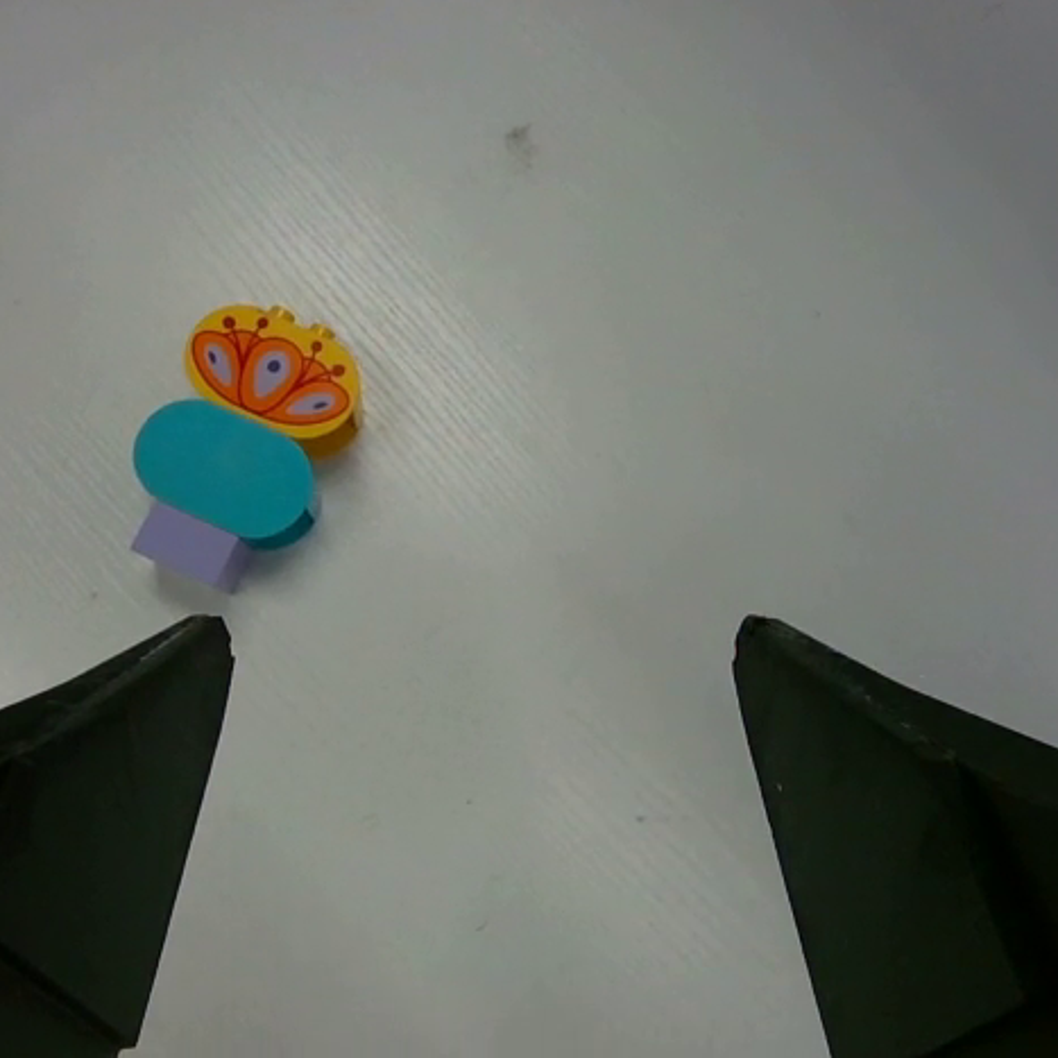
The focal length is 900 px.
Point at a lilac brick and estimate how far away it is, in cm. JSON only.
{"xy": [180, 542], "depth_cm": 29.8}
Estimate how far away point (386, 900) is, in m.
0.31
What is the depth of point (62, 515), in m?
0.33
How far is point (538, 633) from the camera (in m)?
0.33
